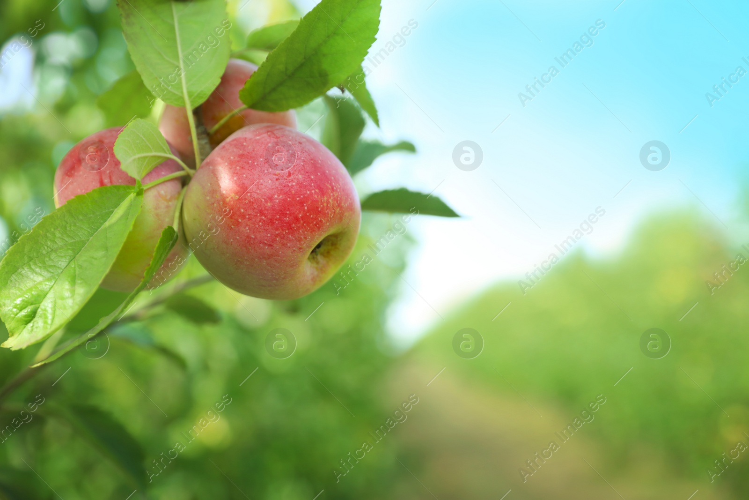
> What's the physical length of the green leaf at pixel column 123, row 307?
6.9 cm.
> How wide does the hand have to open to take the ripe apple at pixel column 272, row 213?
7.2 cm.
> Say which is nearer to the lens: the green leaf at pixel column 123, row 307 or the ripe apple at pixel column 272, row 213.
The green leaf.
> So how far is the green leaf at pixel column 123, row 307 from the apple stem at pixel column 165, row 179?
7.3 cm.
